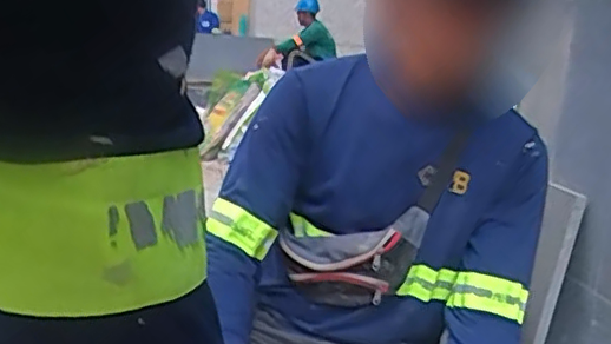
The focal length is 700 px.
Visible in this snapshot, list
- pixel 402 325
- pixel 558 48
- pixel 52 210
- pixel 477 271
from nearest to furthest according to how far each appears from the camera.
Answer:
pixel 52 210
pixel 477 271
pixel 402 325
pixel 558 48

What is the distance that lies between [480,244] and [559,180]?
1.105 feet

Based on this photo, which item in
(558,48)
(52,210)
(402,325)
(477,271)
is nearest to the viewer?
(52,210)

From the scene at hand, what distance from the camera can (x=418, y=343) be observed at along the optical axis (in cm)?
107.6

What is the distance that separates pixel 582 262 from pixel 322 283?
18.88 inches

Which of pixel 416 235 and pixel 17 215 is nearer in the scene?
pixel 17 215

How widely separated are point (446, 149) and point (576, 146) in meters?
0.43

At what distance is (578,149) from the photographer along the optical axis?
4.126 feet

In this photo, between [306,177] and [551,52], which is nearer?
[306,177]

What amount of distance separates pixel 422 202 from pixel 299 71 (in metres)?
0.26

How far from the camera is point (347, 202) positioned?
0.99m

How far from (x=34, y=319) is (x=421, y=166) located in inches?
31.10

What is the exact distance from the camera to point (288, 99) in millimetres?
995

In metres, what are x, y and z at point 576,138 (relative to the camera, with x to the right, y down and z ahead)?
(0.498, -0.062, 1.283)

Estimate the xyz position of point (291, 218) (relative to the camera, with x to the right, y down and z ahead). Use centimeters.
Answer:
(-2.0, 7.0, 105.0)

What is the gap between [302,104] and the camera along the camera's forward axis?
38.96 inches

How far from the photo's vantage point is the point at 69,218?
0.22m

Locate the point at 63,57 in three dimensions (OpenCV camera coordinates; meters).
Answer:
(-0.077, -0.037, 0.221)

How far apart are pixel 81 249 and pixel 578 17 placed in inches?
46.58

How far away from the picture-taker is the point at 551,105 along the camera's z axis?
53.33 inches

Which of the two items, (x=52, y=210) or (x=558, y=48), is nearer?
(x=52, y=210)

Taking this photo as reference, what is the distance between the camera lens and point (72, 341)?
0.23 metres

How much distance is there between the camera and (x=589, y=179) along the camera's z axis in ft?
3.95
